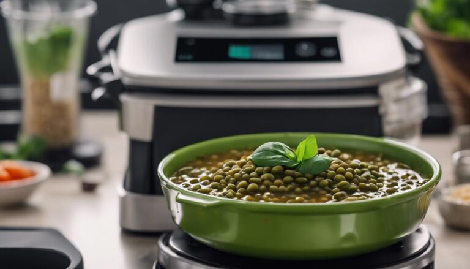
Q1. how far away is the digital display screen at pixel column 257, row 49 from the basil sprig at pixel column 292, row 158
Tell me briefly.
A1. The distance is about 10.5 in.

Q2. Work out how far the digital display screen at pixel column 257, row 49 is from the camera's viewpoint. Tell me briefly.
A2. About 54.4 in from the camera.

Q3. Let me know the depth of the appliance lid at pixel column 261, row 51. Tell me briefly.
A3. Maybe 54.4 in.

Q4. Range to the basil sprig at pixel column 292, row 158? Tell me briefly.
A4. Around 44.9 in.

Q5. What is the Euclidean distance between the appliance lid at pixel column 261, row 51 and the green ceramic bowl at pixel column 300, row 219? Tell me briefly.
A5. roughly 12.9 in

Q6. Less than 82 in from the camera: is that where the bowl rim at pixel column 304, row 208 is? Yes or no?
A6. Yes

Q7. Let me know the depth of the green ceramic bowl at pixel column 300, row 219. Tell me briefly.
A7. 43.0 in from the camera.

